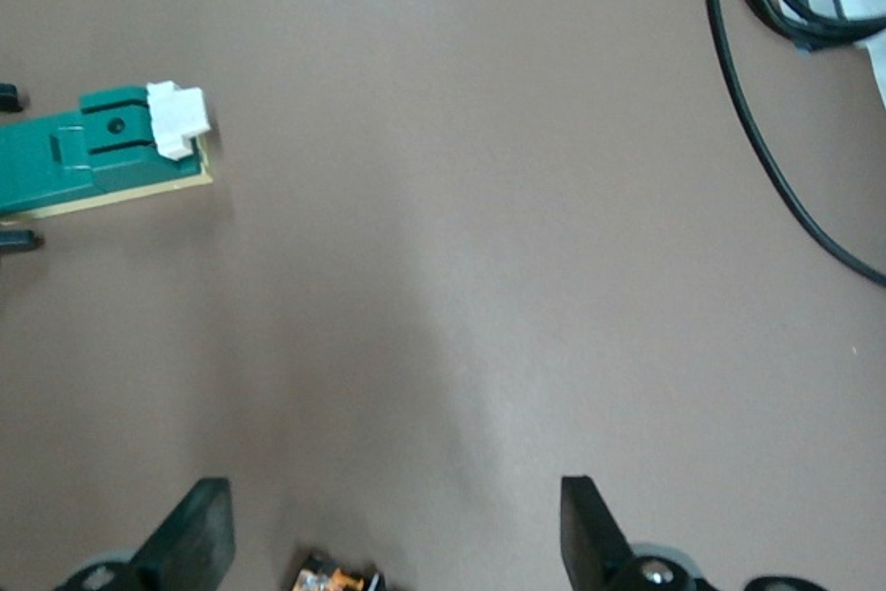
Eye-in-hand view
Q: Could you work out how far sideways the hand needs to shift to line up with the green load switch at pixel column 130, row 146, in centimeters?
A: 14.2 centimeters to the left, roughly.
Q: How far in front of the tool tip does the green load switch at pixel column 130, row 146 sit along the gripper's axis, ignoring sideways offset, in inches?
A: 6.3 inches along the approach axis.
